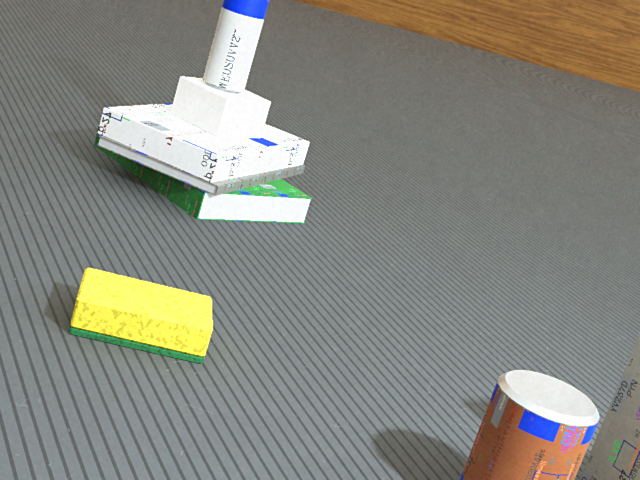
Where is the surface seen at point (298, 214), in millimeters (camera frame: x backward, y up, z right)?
(-1372, 32, -27)

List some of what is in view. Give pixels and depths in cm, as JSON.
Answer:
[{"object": "sponge", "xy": [142, 316], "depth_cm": 88.8}]

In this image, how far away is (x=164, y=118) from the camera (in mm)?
1341

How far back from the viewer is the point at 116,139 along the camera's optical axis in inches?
51.28

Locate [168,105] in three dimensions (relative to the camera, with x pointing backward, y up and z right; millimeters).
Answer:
(-1416, 173, -195)

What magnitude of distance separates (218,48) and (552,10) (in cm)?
346.2

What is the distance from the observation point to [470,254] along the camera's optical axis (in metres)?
1.478

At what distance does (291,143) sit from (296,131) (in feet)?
1.572

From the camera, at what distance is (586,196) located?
212.5 cm

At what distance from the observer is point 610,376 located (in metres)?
1.181

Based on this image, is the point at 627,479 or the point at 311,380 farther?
the point at 311,380

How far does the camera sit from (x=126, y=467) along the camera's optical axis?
0.726m

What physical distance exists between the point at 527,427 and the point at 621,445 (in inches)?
4.99

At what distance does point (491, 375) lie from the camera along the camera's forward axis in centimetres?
108.0

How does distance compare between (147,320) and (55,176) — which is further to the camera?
(55,176)

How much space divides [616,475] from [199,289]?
1.421 feet

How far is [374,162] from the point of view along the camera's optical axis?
1.846 meters
